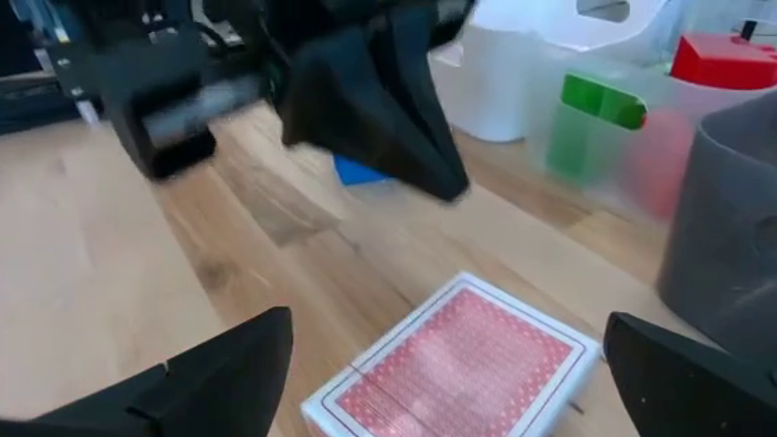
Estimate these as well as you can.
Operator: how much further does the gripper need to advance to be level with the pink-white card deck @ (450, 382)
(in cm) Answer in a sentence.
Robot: In the gripper's forward direction, the gap from the tips to the pink-white card deck @ (450, 382) measures 3.6 cm.
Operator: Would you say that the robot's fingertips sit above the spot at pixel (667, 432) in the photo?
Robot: Yes.
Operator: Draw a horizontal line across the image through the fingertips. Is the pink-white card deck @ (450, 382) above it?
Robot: No.
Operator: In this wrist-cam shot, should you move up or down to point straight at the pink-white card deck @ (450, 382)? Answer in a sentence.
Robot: Going by the hand-eye camera, the hand must shift toward the pink-white card deck @ (450, 382) down.
